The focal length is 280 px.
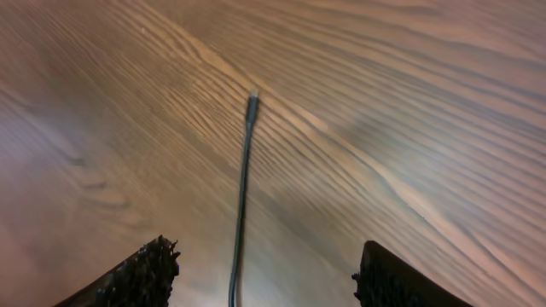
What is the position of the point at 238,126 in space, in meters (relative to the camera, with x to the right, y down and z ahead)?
(-0.028, -0.023, 0.247)

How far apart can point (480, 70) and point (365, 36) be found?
0.282 feet

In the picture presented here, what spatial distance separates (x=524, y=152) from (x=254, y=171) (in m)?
0.19

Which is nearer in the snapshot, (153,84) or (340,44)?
(340,44)

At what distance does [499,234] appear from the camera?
0.18 metres

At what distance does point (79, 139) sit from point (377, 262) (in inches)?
13.01

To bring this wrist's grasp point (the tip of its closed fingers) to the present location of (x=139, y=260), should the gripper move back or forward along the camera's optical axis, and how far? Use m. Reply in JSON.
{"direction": "back", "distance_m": 0.021}

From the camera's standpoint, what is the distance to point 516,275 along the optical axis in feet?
0.58

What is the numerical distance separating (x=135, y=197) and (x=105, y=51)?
0.17 meters

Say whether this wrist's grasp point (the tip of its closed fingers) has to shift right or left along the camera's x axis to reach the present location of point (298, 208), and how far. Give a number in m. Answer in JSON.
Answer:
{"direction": "right", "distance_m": 0.023}

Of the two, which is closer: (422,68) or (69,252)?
(422,68)

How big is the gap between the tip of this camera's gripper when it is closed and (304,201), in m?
0.13

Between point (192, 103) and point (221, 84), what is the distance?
34 millimetres

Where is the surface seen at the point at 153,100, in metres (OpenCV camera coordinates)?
(-0.117, -0.053, 0.277)

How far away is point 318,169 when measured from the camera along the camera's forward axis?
222 mm

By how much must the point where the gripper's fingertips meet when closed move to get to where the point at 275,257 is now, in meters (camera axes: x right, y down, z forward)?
(0.004, 0.051, 0.129)

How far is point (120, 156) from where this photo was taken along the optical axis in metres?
0.28

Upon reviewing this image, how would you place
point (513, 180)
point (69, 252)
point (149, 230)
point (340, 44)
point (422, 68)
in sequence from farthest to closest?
point (69, 252), point (149, 230), point (340, 44), point (422, 68), point (513, 180)

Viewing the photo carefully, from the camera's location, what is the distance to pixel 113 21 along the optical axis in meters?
0.31

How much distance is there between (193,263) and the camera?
24.5cm

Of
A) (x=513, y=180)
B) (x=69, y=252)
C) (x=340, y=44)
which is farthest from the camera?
(x=69, y=252)

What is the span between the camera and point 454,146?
0.641 ft

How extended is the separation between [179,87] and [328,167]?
6.40 inches

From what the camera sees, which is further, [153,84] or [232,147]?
[153,84]

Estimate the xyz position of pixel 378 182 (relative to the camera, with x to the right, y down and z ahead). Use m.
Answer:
(0.081, 0.022, 0.208)

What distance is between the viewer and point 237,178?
0.24 meters

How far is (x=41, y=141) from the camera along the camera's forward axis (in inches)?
12.59
